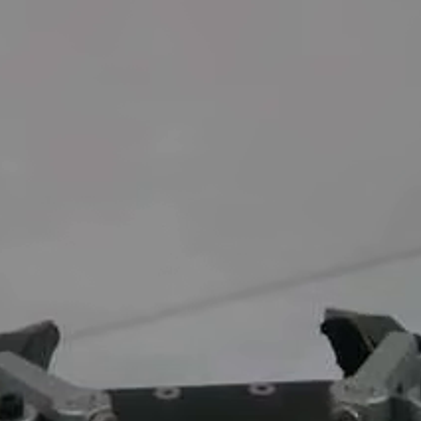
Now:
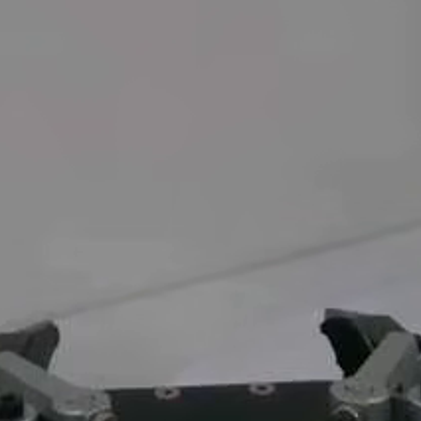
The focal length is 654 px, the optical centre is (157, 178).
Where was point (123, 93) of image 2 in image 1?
[145, 109]
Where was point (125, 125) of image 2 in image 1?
[147, 141]
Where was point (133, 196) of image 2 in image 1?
[155, 214]
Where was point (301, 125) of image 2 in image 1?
[328, 141]
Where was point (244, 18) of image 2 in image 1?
[269, 32]
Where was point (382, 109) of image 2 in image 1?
[413, 124]
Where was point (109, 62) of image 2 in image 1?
[131, 77]
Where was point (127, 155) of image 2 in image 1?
[149, 171]
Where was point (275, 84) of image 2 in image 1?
[301, 98]
